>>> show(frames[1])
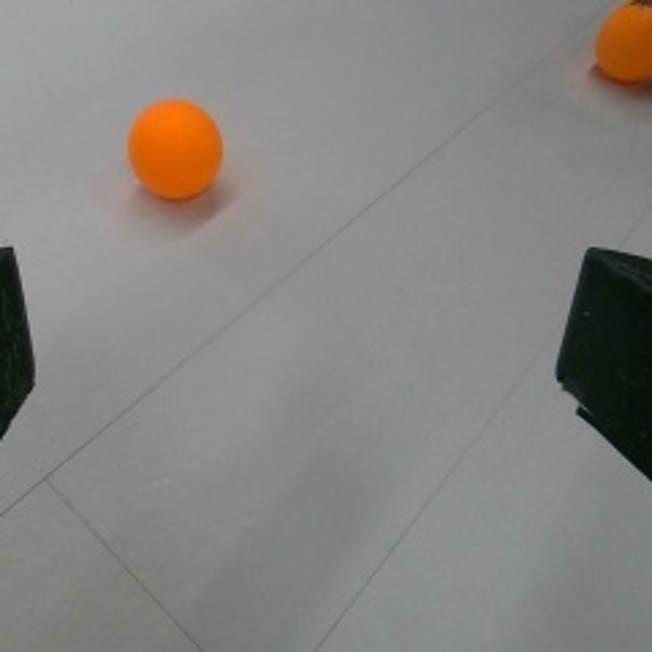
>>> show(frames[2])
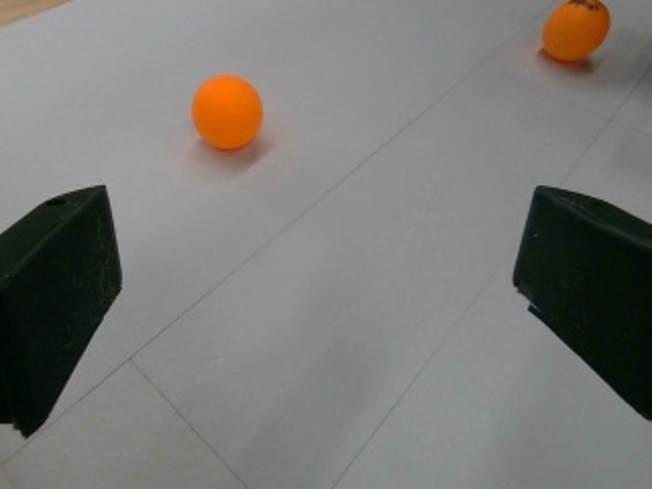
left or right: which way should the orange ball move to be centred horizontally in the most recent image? right
